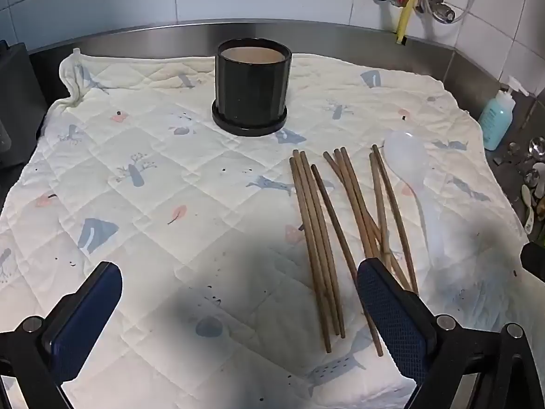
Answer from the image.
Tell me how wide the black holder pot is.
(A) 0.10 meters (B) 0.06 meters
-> A
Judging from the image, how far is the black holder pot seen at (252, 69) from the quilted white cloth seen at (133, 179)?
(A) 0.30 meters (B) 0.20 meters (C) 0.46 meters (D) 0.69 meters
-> B
